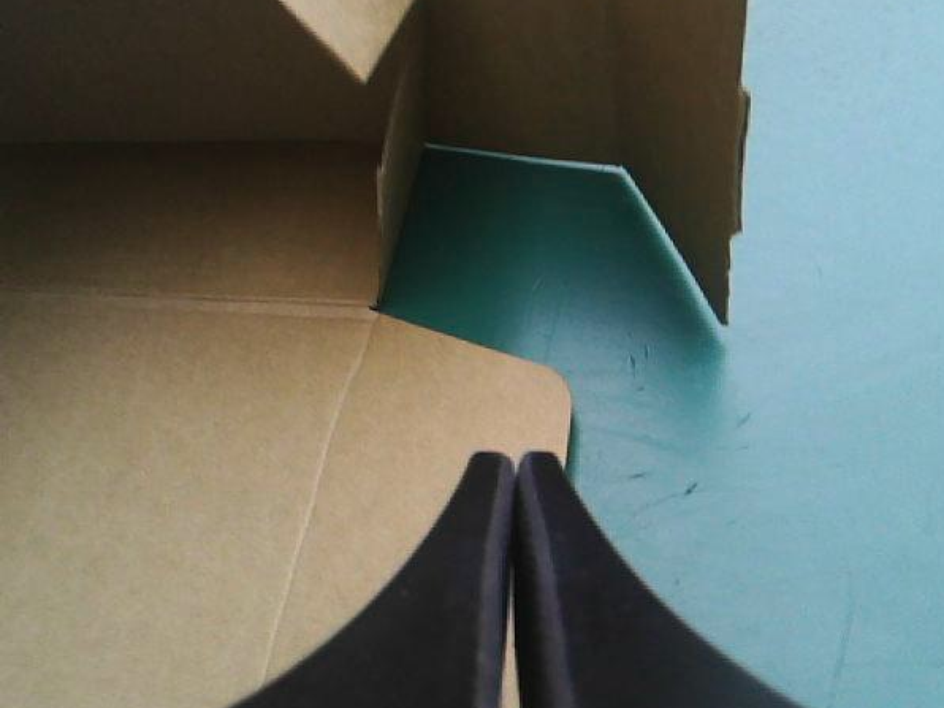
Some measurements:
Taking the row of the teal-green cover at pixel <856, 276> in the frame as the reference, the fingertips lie below it.
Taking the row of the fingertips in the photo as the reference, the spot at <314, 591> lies below it.
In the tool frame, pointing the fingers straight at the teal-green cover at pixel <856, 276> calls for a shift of 139 millimetres to the right and 29 millimetres down.
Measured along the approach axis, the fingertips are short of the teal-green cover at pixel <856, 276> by 197 millimetres.
